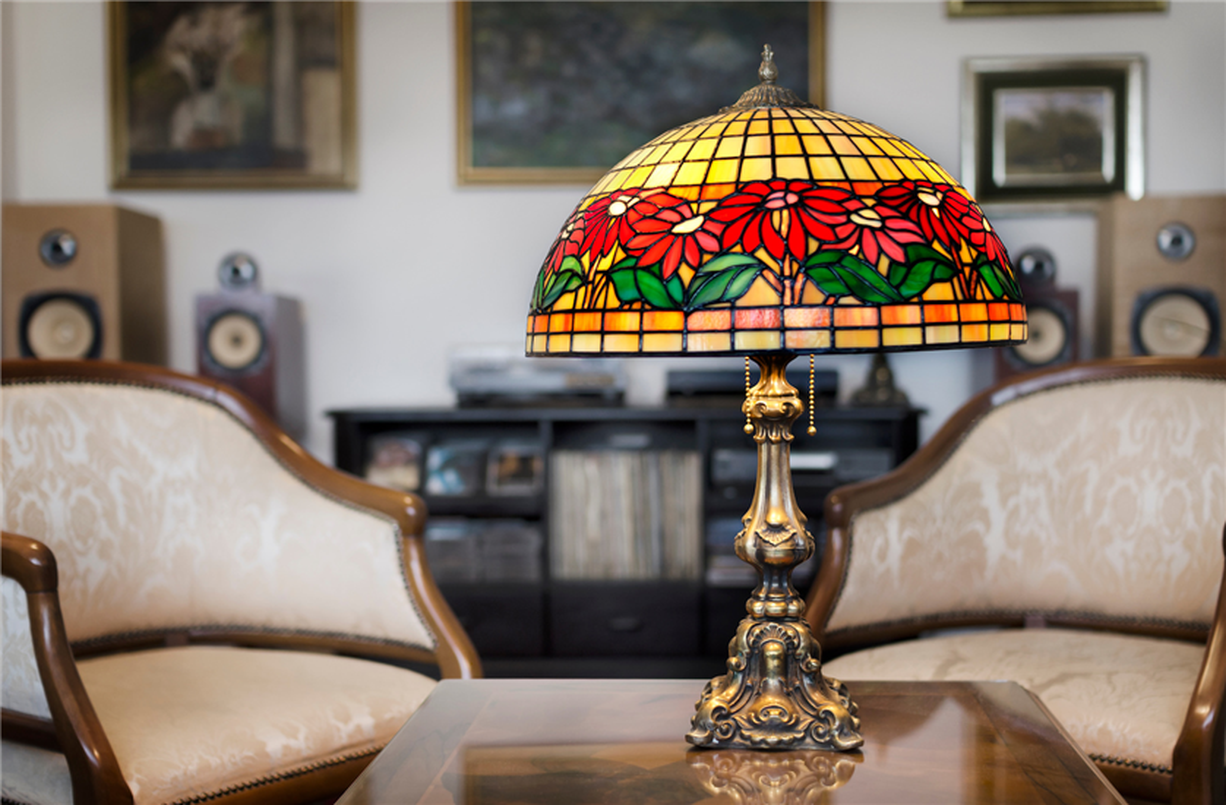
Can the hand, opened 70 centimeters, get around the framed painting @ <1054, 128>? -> yes
